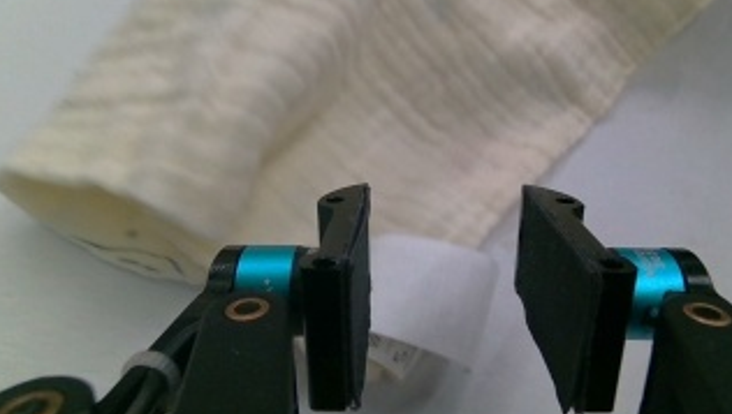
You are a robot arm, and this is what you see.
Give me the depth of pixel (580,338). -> 7.3 centimetres
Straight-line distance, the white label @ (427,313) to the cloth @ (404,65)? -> 9.9 centimetres
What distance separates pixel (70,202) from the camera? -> 13.3 centimetres
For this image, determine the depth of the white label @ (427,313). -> 12.8 centimetres
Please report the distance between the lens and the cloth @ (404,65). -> 18.6 centimetres
